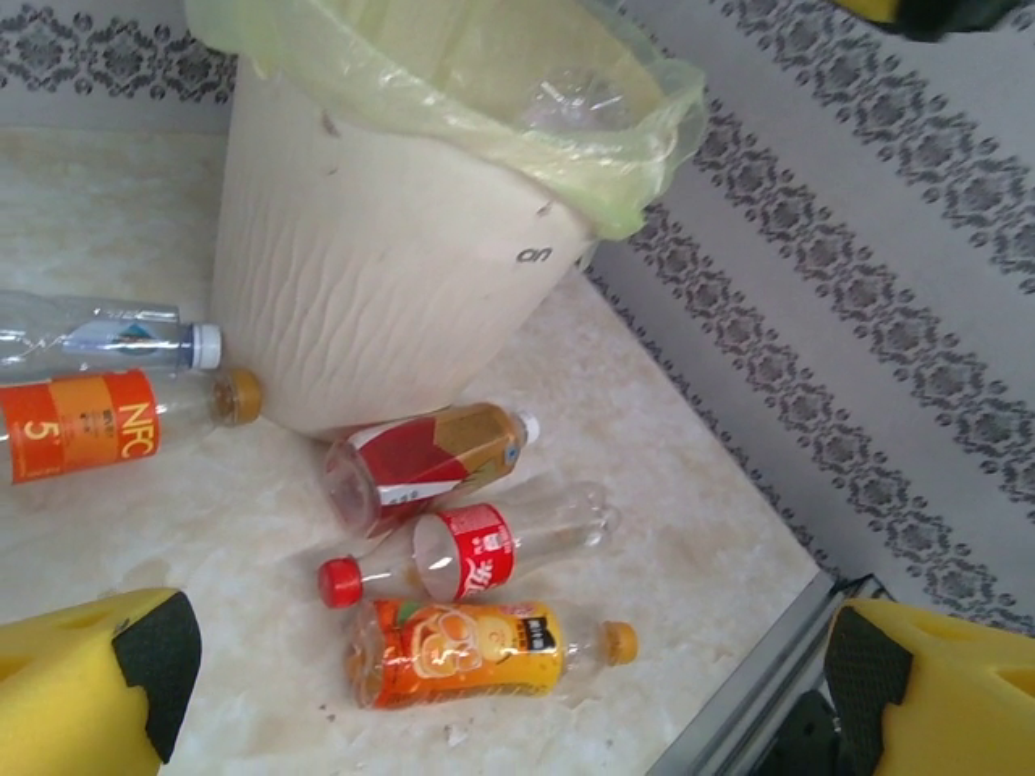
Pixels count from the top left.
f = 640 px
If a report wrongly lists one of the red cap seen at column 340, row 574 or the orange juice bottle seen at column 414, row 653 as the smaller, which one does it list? the orange juice bottle
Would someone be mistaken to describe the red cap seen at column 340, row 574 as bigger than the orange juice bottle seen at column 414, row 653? yes
